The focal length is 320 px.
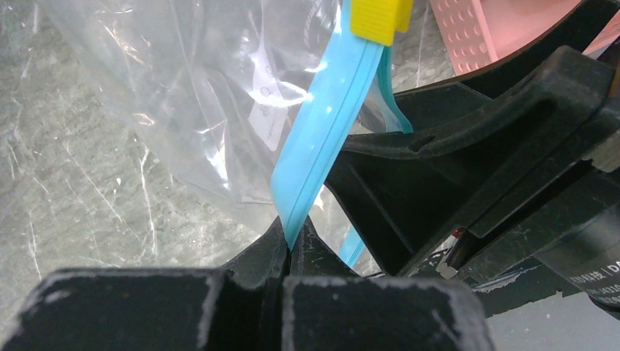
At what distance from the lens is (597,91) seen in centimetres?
6.5

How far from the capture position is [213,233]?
35.7cm

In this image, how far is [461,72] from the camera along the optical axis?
30.3cm

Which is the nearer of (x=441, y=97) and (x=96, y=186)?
(x=441, y=97)

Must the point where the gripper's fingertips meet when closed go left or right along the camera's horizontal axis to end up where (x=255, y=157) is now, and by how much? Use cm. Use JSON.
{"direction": "left", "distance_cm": 4.9}

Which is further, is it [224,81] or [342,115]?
[224,81]

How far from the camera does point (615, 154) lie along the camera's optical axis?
2.73 inches

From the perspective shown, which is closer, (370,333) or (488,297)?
(370,333)

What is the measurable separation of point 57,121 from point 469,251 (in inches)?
14.88

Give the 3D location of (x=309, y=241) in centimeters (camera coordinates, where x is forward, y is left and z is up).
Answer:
(10.0, 0.0, -2.0)

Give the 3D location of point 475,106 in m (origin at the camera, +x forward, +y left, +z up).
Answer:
(0.147, -0.078, 0.033)

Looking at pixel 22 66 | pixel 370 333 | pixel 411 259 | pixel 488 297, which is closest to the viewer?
pixel 370 333

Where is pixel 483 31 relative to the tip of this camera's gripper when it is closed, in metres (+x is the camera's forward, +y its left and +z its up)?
(0.087, -0.138, 0.128)

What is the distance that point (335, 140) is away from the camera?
95 millimetres

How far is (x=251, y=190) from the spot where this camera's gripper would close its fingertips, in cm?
19.8

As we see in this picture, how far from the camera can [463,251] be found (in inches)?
5.12

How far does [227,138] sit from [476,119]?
26.7 centimetres

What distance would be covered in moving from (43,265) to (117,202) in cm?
11.9

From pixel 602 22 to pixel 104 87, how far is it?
363 mm

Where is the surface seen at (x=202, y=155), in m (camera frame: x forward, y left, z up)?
(0.326, 0.111, 0.023)

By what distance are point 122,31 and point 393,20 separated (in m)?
0.310

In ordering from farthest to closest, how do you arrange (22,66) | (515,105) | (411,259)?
(22,66) > (411,259) > (515,105)

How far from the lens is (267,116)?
0.320 metres

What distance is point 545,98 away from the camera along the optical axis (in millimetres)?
70

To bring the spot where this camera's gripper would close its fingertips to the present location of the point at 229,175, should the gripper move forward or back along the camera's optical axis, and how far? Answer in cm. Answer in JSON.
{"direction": "forward", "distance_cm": 18.2}

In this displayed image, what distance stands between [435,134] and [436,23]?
0.264 meters

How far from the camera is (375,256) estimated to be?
13.9 cm
